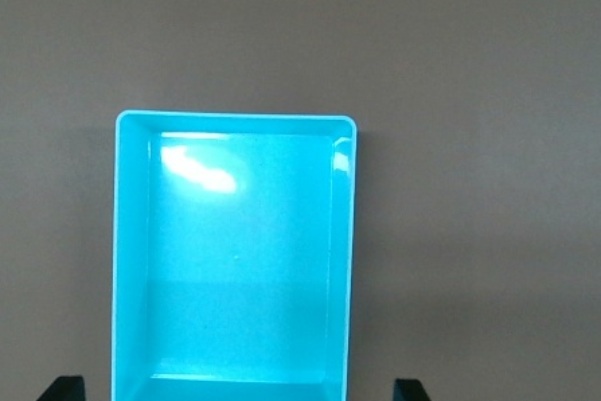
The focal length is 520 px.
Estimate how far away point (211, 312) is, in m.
0.63
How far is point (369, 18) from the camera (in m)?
0.62
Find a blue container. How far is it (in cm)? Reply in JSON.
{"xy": [235, 202], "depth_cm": 62.6}
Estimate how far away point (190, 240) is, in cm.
62.7
